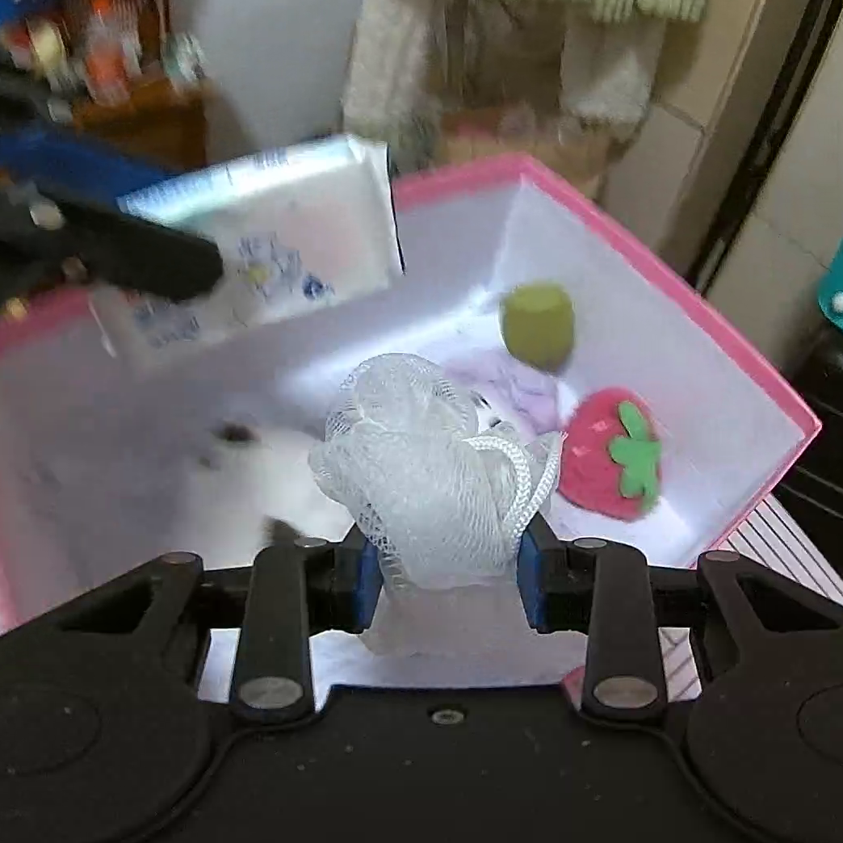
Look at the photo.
From where the picture was taken, the strawberry plush near column 610, row 450 is about 27.9 centimetres away.
Side to side, the width of the green soft ball near column 537, row 325 is about 3.9 centimetres.
The nearer to the camera, of the tissue pack near column 285, row 253 and the green soft ball near column 537, row 325, is the tissue pack.
